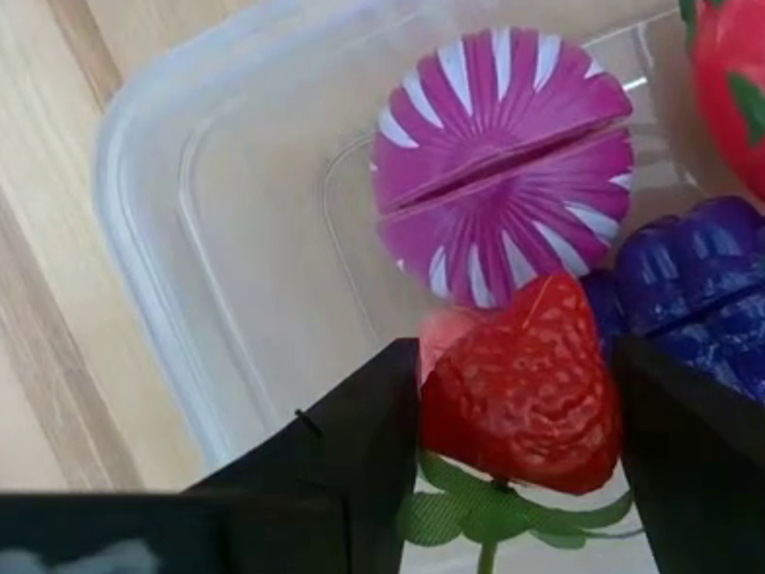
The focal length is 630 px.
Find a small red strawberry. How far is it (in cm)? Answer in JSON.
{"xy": [518, 395], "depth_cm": 8.7}
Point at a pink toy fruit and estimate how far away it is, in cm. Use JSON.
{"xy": [500, 143], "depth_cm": 11.2}
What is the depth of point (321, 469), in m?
0.061
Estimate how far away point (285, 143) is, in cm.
16.1
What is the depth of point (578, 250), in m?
0.118
